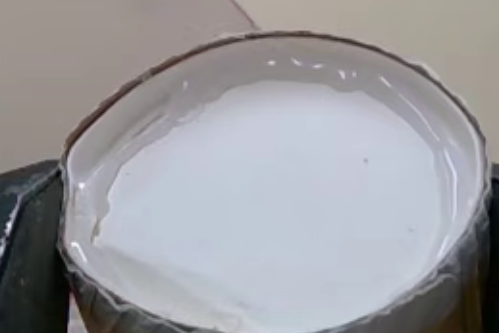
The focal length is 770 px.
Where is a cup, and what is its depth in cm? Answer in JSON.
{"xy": [276, 228], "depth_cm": 9.2}
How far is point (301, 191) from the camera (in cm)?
9.7
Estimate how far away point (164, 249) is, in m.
0.091
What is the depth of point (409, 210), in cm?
9.0
